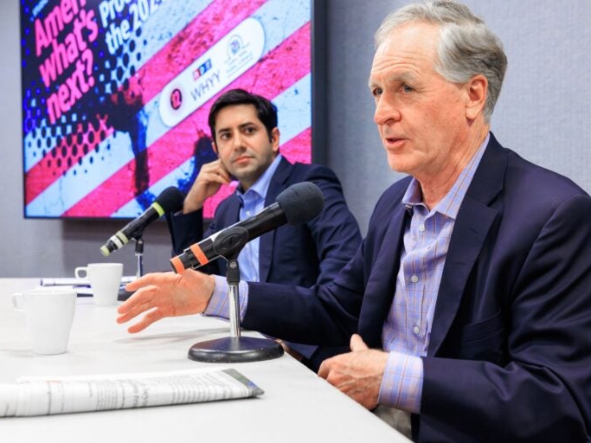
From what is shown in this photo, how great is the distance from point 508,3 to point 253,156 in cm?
100

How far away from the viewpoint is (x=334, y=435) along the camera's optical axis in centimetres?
80

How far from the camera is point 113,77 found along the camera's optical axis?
3.72 metres

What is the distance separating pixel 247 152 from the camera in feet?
8.39

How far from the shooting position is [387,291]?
1428 mm

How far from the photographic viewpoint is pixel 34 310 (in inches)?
49.2

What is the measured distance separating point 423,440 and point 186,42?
2726 mm

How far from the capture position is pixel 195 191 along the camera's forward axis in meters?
2.71

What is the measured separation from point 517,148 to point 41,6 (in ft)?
9.76

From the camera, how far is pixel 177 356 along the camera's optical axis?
1.26m

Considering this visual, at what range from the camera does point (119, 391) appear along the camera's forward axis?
907 millimetres

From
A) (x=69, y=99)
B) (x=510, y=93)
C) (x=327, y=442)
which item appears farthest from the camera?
(x=69, y=99)

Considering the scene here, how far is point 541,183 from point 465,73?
0.90ft

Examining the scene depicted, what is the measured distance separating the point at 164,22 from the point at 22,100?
1144 mm

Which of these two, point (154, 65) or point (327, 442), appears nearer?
point (327, 442)

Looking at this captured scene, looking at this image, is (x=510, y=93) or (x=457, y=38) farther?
(x=510, y=93)

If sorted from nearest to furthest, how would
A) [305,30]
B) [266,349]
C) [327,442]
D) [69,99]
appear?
[327,442]
[266,349]
[305,30]
[69,99]

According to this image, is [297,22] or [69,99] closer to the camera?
[297,22]

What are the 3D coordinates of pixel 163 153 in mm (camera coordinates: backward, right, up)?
(-3514, -651, 336)

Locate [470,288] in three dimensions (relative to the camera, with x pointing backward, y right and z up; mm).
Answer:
(-1226, 304, -117)

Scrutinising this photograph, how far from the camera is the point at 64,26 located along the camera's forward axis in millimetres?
3926

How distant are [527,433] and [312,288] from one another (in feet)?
2.25

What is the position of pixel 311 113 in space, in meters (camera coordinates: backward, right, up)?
(-3.09, 0.07, 0.47)
